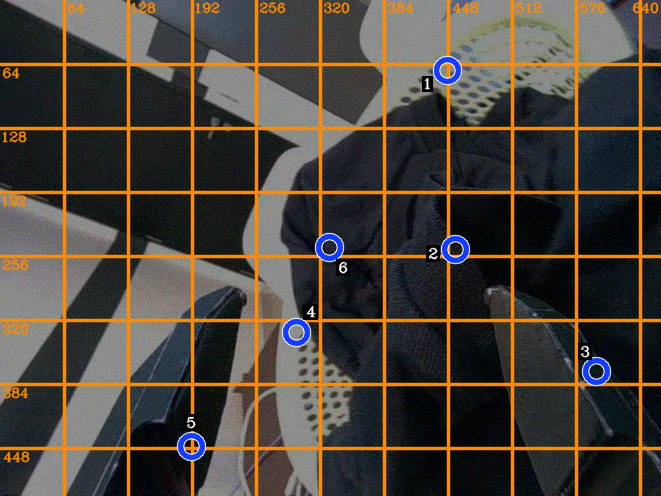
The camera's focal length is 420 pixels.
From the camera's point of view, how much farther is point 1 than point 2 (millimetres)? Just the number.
151

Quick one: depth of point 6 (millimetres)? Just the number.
327

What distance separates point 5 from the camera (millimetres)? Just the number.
77

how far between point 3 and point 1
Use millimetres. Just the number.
245

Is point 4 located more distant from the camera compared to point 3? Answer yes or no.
Yes.

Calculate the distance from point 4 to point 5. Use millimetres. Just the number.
278

